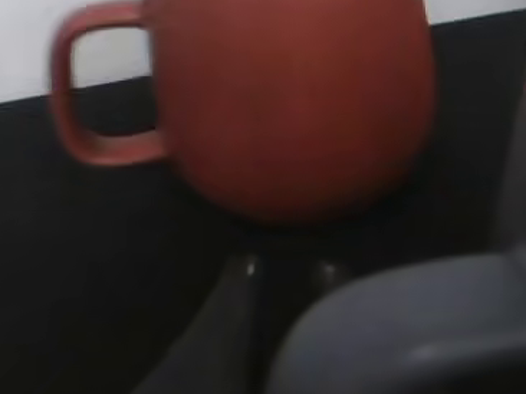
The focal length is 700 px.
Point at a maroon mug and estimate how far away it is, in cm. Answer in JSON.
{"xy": [291, 59], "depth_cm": 17.8}
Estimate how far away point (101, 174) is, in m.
0.24
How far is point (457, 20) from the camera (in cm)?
31.3
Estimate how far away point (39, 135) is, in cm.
27.8
